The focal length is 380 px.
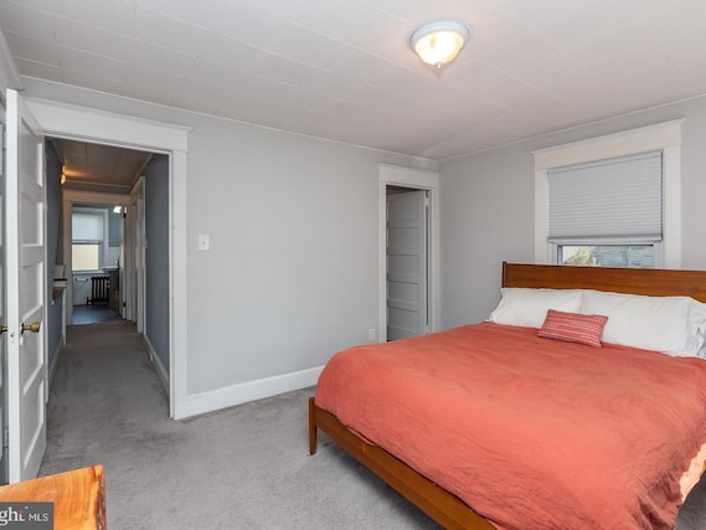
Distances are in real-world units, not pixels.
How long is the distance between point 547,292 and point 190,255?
2.83 metres

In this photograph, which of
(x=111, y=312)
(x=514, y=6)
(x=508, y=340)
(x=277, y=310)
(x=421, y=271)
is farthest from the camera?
(x=111, y=312)

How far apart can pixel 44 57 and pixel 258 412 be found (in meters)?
2.67

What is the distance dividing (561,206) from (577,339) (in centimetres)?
139

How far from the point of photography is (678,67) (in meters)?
2.21

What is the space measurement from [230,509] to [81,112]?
257 centimetres

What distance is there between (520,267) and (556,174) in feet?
2.95

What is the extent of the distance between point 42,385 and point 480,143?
3.94 meters

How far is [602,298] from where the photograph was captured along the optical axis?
8.96 ft

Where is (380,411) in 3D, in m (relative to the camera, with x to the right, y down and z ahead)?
(0.13, 0.71, 1.85)

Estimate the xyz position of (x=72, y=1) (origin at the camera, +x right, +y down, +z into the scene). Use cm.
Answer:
(-123, -115, 172)

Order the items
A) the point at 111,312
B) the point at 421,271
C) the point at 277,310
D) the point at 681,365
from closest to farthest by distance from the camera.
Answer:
the point at 681,365, the point at 277,310, the point at 421,271, the point at 111,312

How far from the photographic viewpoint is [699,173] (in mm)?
2602

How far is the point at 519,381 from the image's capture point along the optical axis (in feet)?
5.92

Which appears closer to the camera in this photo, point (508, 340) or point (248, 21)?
point (248, 21)

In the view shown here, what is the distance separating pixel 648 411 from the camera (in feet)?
4.92

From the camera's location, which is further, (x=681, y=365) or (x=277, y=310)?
(x=277, y=310)

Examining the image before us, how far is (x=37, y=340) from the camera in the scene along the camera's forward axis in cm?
230

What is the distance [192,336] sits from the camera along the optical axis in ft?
9.93

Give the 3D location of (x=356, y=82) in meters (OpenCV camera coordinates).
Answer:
(0.03, -1.17, 2.45)

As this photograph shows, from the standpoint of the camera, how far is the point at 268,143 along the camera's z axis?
3341 mm

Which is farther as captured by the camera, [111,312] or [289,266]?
[111,312]

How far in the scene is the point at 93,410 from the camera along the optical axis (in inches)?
124
